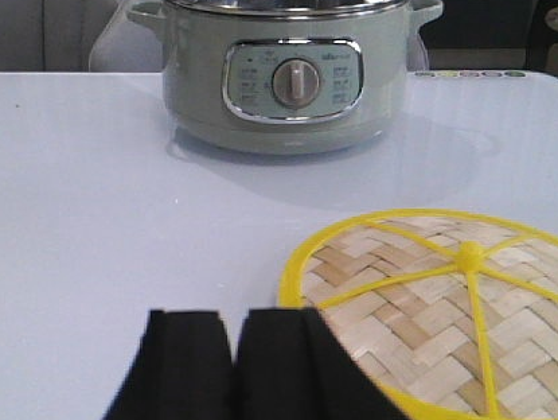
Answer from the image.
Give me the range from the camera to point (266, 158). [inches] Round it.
25 inches.
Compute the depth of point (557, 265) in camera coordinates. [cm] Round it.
42 centimetres.
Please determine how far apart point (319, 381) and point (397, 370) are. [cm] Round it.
26 centimetres.
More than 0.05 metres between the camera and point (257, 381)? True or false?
True.
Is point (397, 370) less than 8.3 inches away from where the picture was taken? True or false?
False.
